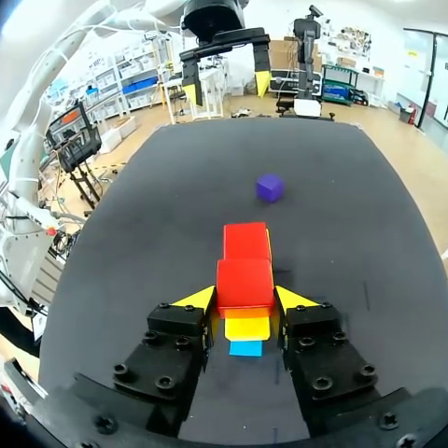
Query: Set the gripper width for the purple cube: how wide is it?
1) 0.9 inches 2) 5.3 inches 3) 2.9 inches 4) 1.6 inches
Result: 4
